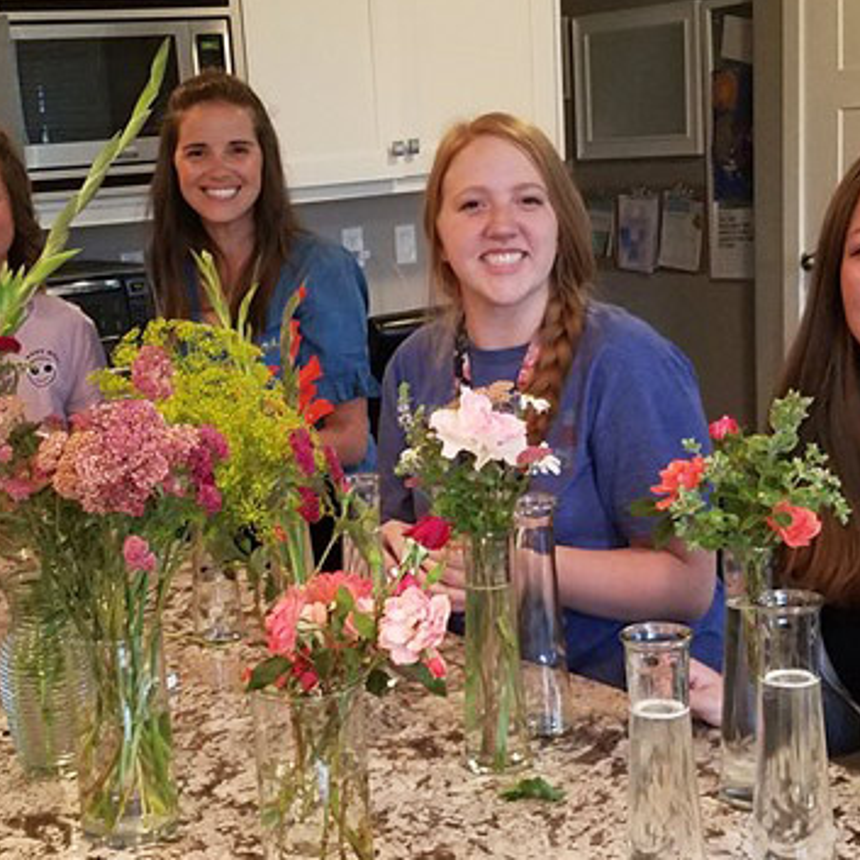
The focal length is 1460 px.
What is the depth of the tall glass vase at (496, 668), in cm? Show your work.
Edge pixels: (479, 537), (499, 774)
True span ≈ 21.5 cm
Span in the image = √((499 - 479)² + (774 - 537)²) = 238 px
Distance from the camera = focal length × true span / span in the image = 1460 × 21.5 / 238 = 131.9 cm
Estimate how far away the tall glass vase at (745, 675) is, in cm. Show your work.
Edge pixels: (748, 549), (742, 803)
True span ≈ 20.3 cm
Span in the image = √((748 - 742)² + (803 - 549)²) = 254 px
Distance from the camera = focal length × true span / span in the image = 1460 × 20.3 / 254 = 116.7 cm
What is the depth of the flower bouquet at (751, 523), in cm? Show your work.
Edge pixels: (670, 462), (751, 795)
True span ≈ 26.3 cm
Span in the image = √((751 - 670)² + (795 - 462)²) = 343 px
Distance from the camera = focal length × true span / span in the image = 1460 × 26.3 / 343 = 111.9 cm
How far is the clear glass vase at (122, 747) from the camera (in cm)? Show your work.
Edge pixels: (118, 638), (132, 844)
True span ≈ 17.3 cm
Span in the image = √((132 - 118)² + (844 - 638)²) = 206 px
Distance from the camera = focal length × true span / span in the image = 1460 × 17.3 / 206 = 122.6 cm
